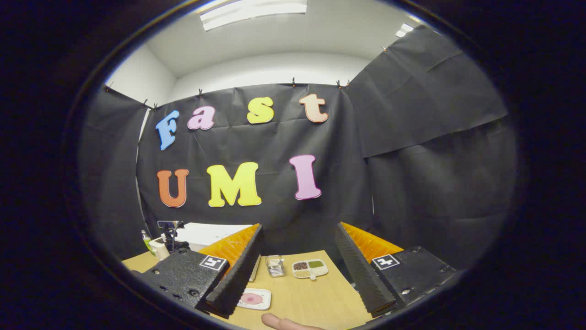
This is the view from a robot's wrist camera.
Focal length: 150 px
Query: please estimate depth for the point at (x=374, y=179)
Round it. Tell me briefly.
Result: Around 81 cm.
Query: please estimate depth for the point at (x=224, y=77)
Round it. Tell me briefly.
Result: Around 126 cm.
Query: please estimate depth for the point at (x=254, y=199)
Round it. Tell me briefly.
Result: Around 84 cm.
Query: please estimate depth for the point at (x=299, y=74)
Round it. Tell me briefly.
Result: Around 136 cm.
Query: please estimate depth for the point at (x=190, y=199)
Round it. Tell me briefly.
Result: Around 78 cm.
